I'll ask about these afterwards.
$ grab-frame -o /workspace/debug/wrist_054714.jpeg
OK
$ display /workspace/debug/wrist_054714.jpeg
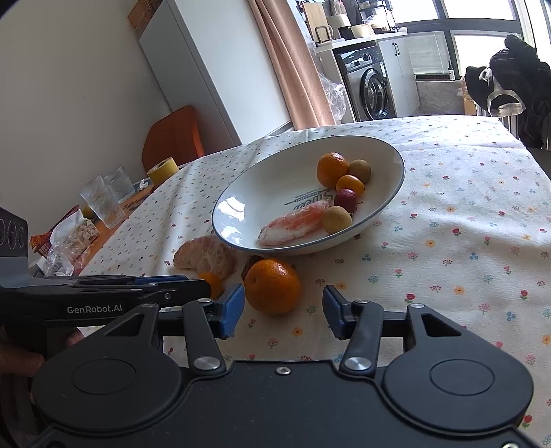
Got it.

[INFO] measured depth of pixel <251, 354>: 16.8 cm
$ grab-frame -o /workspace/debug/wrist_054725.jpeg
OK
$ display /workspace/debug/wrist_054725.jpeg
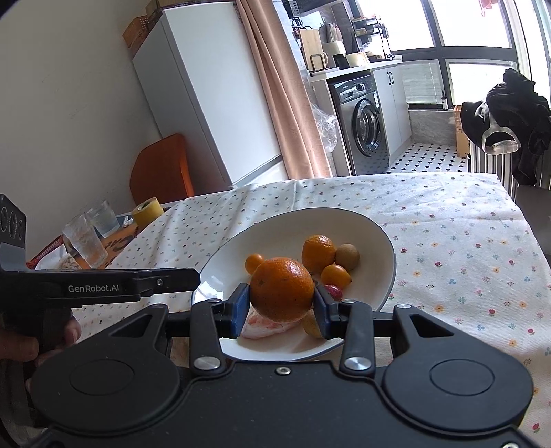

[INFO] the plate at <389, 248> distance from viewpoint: 22.0 cm
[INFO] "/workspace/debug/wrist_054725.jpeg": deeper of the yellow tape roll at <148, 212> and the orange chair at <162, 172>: The orange chair
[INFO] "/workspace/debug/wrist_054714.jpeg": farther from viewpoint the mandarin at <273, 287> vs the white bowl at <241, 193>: The white bowl
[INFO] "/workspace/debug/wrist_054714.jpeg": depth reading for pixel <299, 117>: 122.0 cm
